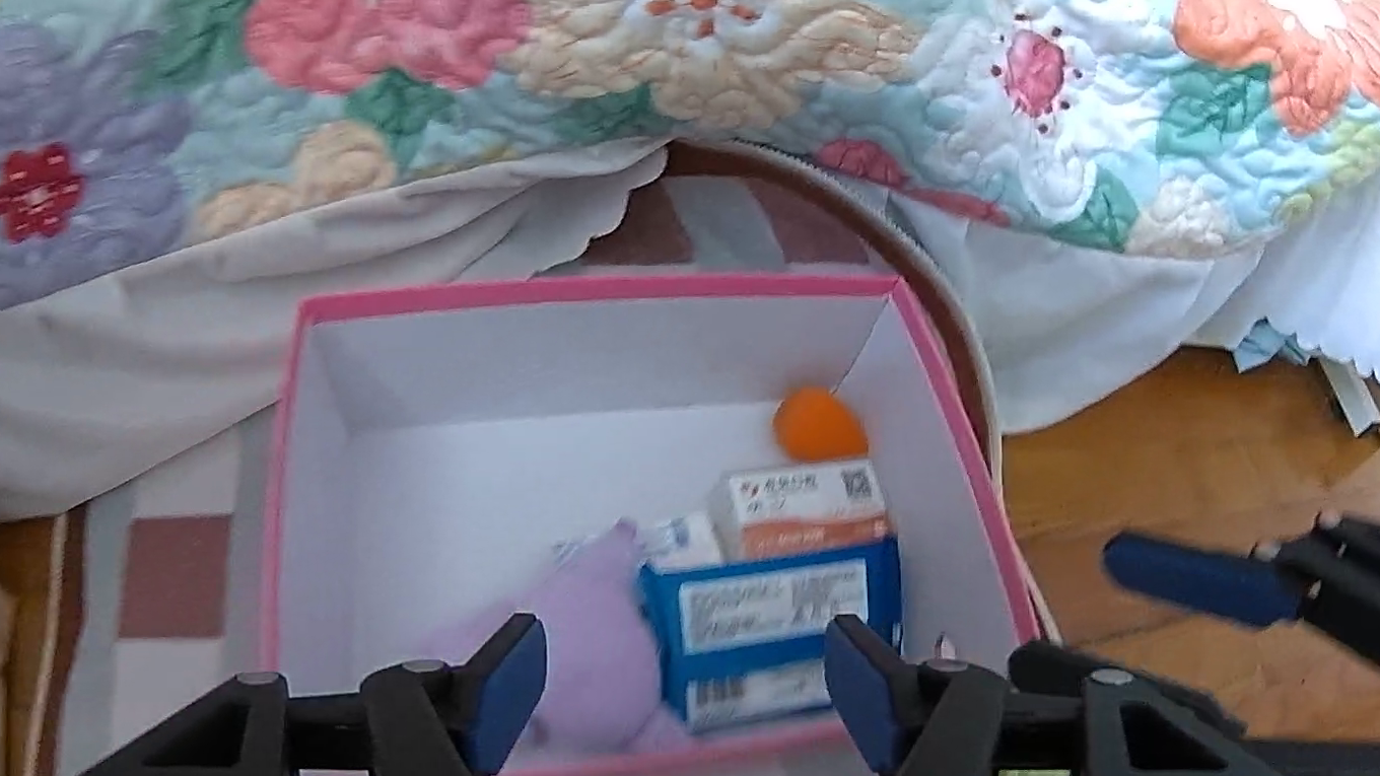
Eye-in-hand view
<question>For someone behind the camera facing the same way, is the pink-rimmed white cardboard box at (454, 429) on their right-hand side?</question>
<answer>no</answer>
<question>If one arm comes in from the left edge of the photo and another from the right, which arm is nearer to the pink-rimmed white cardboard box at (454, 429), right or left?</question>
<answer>left</answer>
